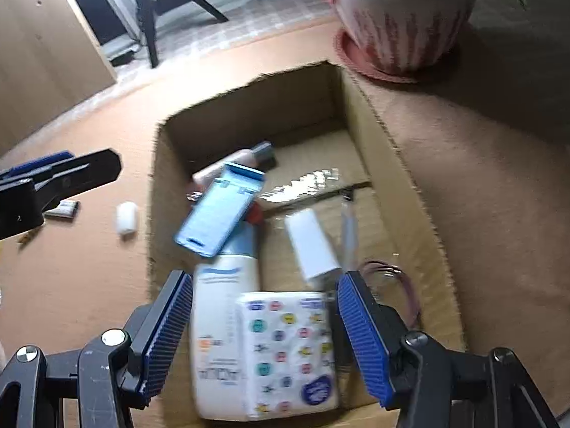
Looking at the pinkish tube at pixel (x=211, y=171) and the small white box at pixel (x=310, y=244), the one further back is the pinkish tube.
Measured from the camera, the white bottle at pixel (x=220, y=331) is 18.6 centimetres away.
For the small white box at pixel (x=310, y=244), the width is 2.3 centimetres.
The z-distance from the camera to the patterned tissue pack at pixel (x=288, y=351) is 15.9 centimetres.
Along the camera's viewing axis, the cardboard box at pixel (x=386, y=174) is 20.5 centimetres out.
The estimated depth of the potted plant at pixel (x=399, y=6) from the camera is 20.1 centimetres.
